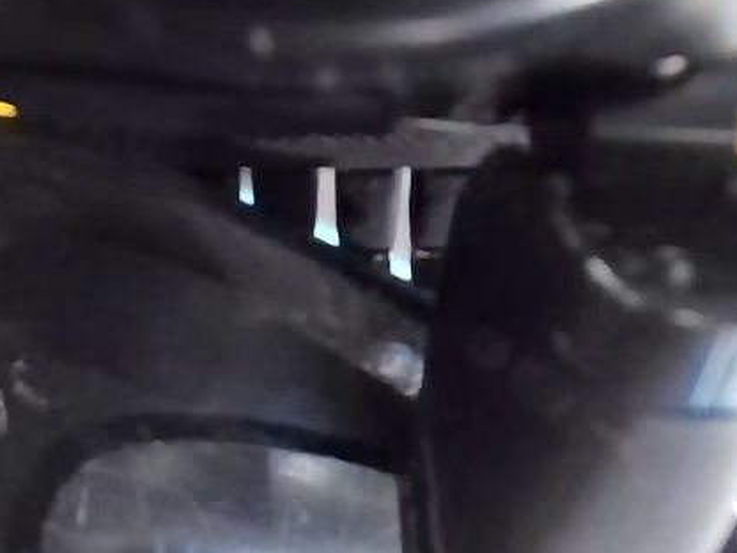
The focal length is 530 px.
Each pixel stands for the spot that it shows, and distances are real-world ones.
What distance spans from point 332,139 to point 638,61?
35 millimetres

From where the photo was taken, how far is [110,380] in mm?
72

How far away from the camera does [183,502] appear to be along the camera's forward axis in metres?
0.076

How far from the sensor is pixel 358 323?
76mm

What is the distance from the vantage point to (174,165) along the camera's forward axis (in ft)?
0.256

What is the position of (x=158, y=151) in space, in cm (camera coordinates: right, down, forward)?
(-3.0, -1.8, 7.4)

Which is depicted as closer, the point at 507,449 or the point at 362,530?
the point at 507,449

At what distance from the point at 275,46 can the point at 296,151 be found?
0.025m

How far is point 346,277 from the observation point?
0.076 meters

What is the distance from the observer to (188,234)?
2.81 inches

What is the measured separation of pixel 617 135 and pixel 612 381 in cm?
2.3

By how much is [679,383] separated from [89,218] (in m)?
0.070

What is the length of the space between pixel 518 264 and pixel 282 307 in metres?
0.036

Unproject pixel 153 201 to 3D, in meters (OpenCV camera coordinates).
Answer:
(-0.029, -0.010, 0.070)

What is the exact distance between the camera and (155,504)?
75 mm

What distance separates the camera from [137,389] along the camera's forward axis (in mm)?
73

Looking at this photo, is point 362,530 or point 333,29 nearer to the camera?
point 333,29

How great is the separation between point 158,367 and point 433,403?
39 mm

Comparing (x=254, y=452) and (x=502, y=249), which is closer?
(x=502, y=249)

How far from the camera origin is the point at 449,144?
0.239 feet

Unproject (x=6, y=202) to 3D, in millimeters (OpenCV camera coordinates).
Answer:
(-49, -10, 67)
